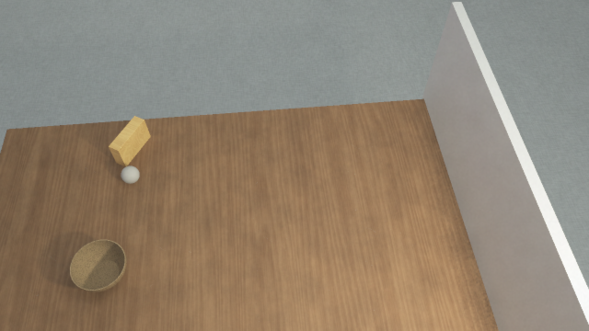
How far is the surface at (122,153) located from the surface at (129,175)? 6 centimetres
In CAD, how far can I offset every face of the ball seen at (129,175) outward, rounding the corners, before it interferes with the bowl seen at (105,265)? 16 centimetres
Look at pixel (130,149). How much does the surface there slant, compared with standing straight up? 0 deg
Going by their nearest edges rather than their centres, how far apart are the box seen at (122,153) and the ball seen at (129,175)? 2 centimetres
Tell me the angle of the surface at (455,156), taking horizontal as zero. 90 deg
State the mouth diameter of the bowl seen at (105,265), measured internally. 10 centimetres
